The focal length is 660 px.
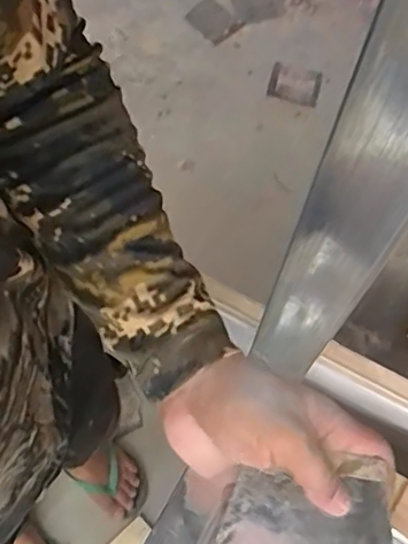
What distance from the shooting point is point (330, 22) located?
168.5 centimetres

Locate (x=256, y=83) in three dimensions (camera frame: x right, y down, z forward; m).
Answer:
(0.138, -0.487, 1.716)

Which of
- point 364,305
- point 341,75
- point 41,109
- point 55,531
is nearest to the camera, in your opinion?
point 41,109

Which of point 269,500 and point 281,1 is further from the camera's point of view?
point 281,1

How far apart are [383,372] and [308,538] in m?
0.29

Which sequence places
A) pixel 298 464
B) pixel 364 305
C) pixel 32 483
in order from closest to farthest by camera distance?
pixel 298 464, pixel 32 483, pixel 364 305

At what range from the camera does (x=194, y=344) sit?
377mm

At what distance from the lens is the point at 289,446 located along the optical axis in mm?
345

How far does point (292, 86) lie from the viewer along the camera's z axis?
1646mm

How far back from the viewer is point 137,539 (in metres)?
1.24

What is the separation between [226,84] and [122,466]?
914 mm

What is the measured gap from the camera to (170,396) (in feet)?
1.25

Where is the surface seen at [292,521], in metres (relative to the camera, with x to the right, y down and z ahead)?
(0.050, 0.141, 0.365)

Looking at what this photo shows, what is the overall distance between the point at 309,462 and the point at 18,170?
240mm

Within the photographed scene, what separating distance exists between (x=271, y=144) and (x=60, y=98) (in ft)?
4.00

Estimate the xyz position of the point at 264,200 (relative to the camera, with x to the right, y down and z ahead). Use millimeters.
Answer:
(142, -165, 1532)

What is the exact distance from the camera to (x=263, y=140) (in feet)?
5.14

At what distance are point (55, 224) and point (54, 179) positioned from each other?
27 mm

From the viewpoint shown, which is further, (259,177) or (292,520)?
(259,177)

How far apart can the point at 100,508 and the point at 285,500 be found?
0.97 m

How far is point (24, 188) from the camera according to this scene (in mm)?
406

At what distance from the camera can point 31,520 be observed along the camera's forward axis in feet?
4.07
